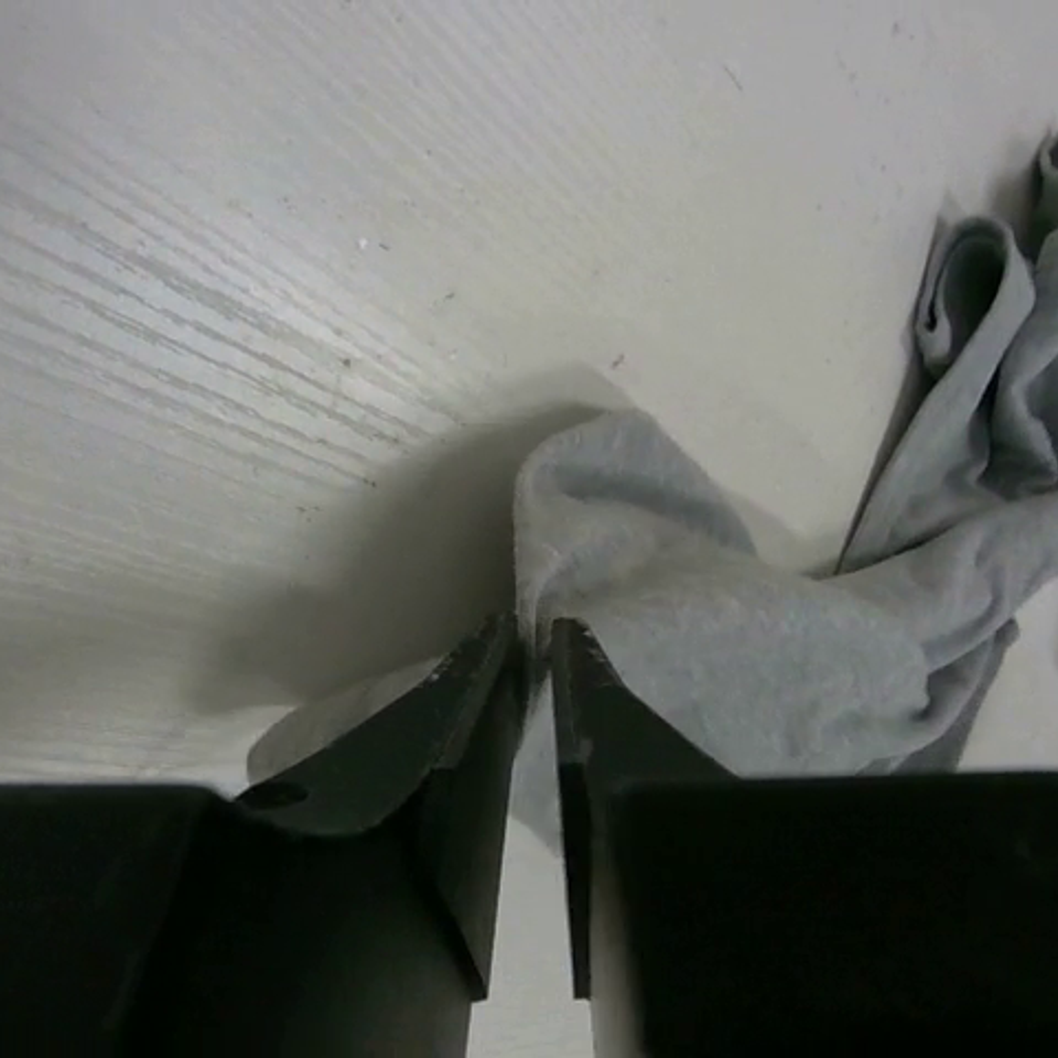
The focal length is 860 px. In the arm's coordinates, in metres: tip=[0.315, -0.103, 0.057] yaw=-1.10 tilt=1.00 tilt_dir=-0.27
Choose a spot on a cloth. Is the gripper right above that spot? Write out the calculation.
Cloth: pixel (860, 671)
Where the gripper would land: (377, 590)
Offset right in the picture ≈ 0.154 m
Offset up in the picture ≈ -0.050 m
Picture right, in the arm's axes = (cos(yaw), sin(yaw)) = (cos(-1.10), sin(-1.10)) = (0.454, -0.891)
Picture up, in the arm's axes = (-sin(yaw), cos(yaw)) = (0.891, 0.454)
Move = offset right × picture right + offset up × picture up = 0.154 × (0.454, -0.891) + (-0.050) × (0.891, 0.454) = (0.025, -0.160) m
Goal = tip + move = (0.315, -0.103) + (0.025, -0.160) = (0.340, -0.263) m
Distance to move = √(0.025² + (-0.160)²) = 0.162 m
Lined up (within 0.02 m)? 0.162 ≥ 0.02, so no
